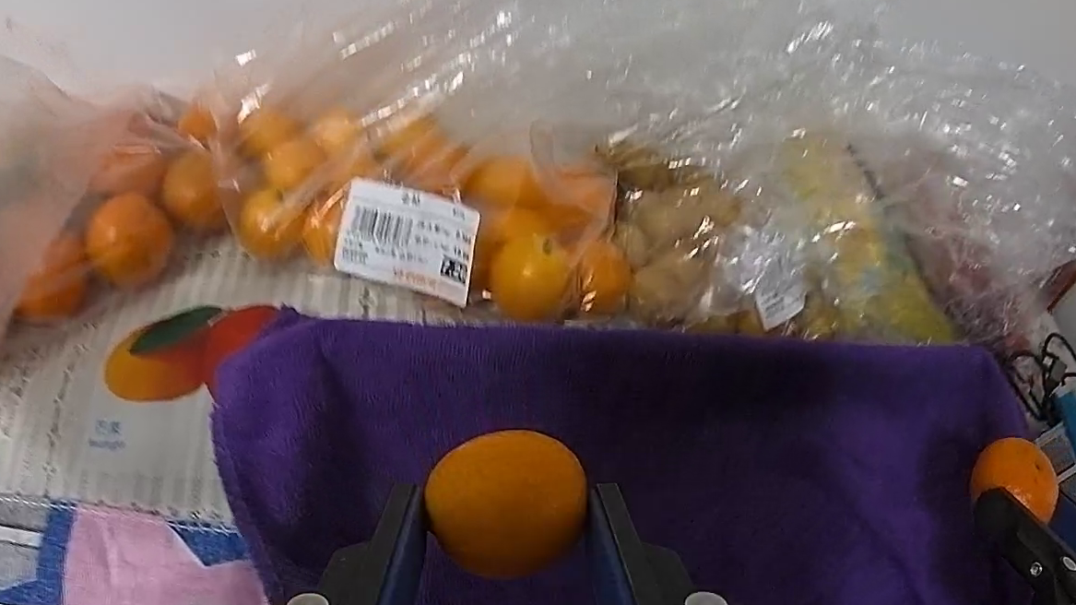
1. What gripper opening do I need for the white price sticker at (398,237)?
1.4 inches
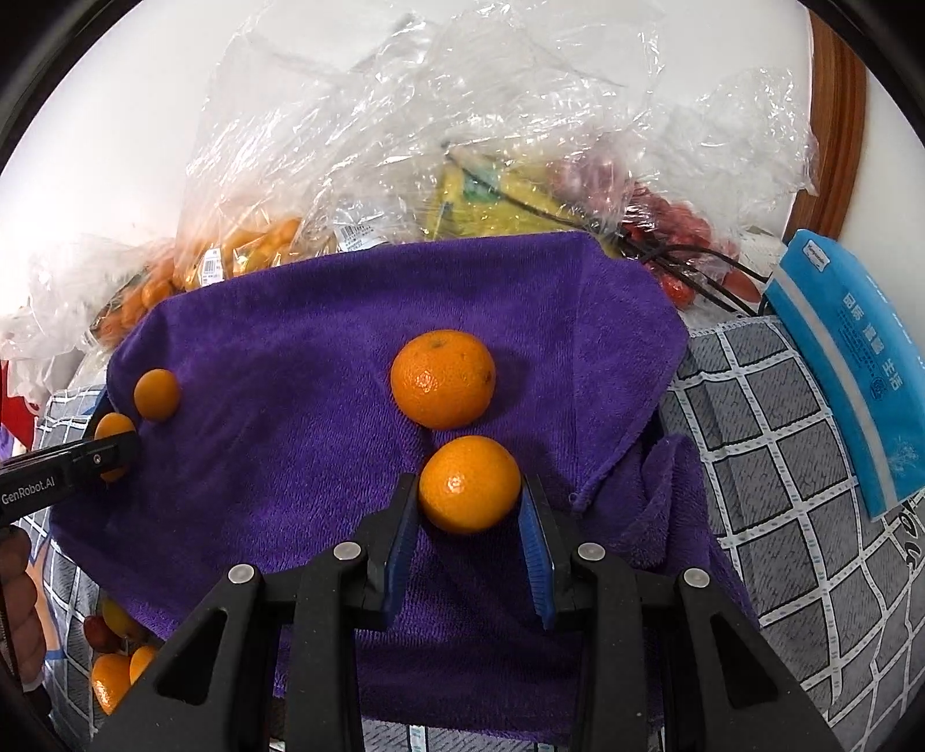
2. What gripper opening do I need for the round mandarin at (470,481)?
1.2 inches
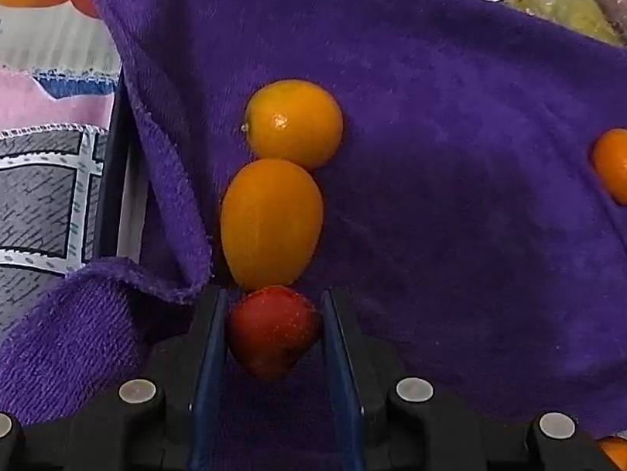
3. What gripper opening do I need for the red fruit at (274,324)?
0.9 inches
